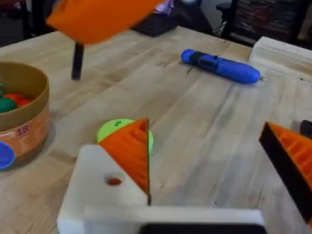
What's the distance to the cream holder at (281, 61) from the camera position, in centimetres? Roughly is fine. The cream holder at (281, 61) sits about 78 centimetres away.
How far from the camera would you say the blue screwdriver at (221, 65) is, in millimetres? About 666 millimetres from the camera.
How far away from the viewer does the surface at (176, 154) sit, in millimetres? About 410 millimetres from the camera.
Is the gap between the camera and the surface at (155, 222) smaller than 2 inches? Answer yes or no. no
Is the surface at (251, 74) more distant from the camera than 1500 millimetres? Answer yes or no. no
